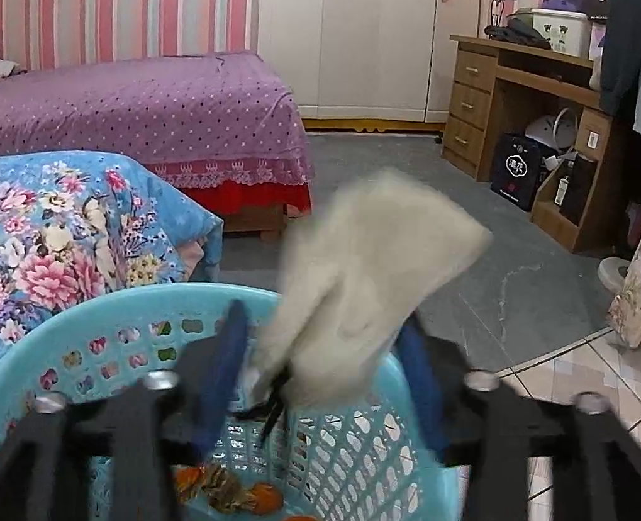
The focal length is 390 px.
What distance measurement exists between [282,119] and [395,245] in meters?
0.977

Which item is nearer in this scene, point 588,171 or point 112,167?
point 112,167

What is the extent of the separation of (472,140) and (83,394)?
6.685 ft

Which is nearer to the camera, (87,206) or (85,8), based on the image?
(87,206)

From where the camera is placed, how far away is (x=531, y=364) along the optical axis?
849 mm

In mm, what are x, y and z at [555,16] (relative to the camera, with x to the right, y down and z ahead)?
(1197, -1171, 1387)

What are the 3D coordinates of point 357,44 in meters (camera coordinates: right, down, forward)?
(0.242, -1.369, 2.192)

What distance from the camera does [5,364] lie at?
6.46 inches

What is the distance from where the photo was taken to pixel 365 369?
0.103 m

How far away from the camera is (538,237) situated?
1.406m

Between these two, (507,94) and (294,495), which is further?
(507,94)

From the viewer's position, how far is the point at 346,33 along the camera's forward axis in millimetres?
2139

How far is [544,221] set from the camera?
144.7 cm

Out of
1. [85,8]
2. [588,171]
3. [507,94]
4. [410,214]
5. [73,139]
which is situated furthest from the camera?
[85,8]

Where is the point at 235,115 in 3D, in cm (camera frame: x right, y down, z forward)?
(-23.0, -38.6, 97.4)

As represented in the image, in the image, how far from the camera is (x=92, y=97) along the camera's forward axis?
0.924 meters

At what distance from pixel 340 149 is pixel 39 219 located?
201.5 cm

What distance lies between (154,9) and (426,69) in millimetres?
2064

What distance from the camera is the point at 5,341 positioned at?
19.1 cm

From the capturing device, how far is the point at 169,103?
3.039 ft

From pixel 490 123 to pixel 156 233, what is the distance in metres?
1.780

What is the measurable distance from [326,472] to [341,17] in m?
2.457

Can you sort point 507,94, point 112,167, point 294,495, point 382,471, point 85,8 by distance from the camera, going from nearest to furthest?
point 382,471
point 294,495
point 112,167
point 507,94
point 85,8
